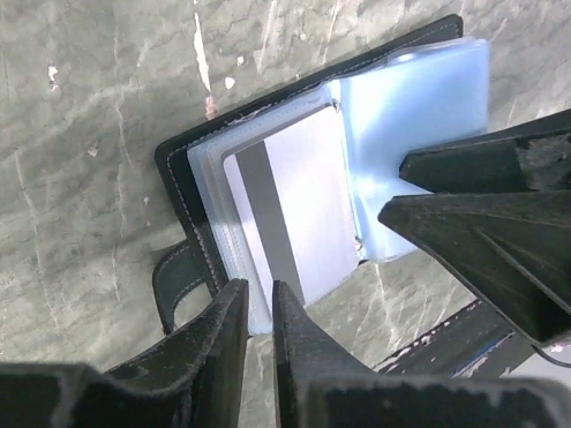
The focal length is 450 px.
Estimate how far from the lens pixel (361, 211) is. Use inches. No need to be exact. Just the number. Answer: 8
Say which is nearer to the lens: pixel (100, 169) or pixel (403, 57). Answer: pixel (100, 169)
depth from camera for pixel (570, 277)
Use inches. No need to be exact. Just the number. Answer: 6
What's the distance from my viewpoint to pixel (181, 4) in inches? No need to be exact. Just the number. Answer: 6
